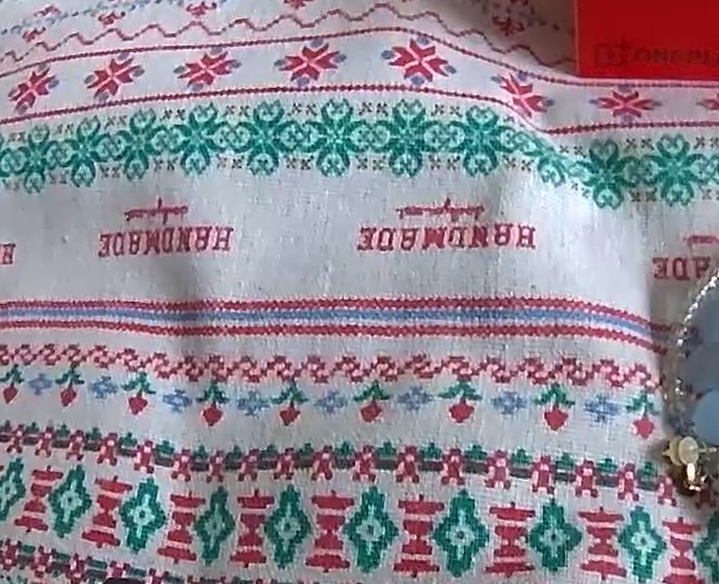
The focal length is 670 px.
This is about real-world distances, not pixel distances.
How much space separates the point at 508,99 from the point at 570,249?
0.05 m

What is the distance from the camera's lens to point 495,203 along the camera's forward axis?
0.603 ft

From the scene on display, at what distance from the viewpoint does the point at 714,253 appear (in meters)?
0.18

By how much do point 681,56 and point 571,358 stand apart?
9.3 centimetres

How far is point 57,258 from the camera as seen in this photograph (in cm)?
21.0

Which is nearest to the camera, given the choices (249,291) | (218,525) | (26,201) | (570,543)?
(570,543)

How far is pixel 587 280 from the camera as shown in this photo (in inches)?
6.88

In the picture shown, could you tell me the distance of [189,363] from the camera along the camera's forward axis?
0.617 ft

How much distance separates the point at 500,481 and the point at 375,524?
2.7cm

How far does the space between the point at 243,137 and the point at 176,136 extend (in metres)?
0.02

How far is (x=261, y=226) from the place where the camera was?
0.640 ft

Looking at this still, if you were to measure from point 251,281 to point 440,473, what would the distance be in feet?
0.22

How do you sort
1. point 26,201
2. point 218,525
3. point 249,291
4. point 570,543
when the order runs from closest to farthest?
point 570,543 → point 218,525 → point 249,291 → point 26,201

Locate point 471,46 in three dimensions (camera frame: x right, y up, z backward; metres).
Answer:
(0.029, 0.068, -0.212)

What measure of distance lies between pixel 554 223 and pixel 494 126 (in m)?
0.03

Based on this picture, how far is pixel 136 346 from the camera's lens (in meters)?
0.19

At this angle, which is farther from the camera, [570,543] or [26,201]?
[26,201]

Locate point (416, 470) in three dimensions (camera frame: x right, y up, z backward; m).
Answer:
(0.011, -0.036, -0.159)

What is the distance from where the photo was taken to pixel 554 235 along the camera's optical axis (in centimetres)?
18.0

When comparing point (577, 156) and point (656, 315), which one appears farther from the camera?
point (577, 156)

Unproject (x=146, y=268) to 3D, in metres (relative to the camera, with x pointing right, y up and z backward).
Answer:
(-0.055, 0.006, -0.200)

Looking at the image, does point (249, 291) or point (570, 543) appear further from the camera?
point (249, 291)

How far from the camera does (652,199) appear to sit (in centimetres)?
18.5
